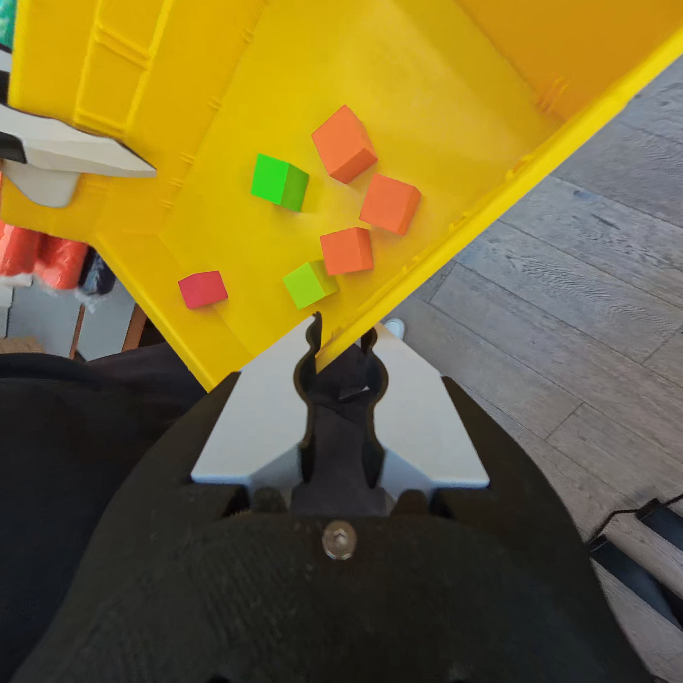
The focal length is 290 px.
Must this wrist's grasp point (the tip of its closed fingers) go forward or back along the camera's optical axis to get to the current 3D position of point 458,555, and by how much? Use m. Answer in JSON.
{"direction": "back", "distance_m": 0.105}

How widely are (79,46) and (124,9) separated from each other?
0.031 m

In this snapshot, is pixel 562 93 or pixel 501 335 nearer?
pixel 562 93

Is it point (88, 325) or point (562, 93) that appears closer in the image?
point (562, 93)

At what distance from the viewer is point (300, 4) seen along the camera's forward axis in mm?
169

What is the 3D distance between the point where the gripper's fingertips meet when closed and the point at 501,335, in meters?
0.941

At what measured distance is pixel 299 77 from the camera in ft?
0.591

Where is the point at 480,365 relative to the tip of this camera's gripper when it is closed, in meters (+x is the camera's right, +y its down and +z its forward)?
(0.470, 0.097, 0.820)

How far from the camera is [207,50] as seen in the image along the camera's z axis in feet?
0.596

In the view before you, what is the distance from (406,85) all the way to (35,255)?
0.574m

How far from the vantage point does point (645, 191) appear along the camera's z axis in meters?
0.760

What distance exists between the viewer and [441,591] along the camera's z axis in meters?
0.044

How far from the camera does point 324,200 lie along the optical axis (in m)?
0.195

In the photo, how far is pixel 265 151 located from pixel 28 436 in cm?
23.0

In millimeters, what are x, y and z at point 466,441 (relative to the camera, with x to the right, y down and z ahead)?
(31, 25, 72)

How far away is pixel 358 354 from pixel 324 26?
342 mm

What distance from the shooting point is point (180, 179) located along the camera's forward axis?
9.29 inches

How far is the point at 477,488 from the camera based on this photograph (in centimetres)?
6.2

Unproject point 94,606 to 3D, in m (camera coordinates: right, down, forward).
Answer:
(-0.039, 0.042, 0.045)

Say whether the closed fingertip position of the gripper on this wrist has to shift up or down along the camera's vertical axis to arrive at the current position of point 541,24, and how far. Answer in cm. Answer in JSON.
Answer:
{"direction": "up", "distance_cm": 11.0}

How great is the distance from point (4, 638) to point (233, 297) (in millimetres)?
213

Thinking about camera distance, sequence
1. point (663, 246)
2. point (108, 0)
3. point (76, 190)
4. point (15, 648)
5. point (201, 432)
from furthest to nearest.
point (663, 246), point (76, 190), point (108, 0), point (15, 648), point (201, 432)

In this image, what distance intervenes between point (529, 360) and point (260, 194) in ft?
3.220

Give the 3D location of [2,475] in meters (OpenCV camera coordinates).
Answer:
(-0.171, 0.068, 0.145)

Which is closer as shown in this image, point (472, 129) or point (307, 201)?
point (472, 129)

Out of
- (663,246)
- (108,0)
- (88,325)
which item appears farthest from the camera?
(663,246)

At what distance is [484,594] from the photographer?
44 mm
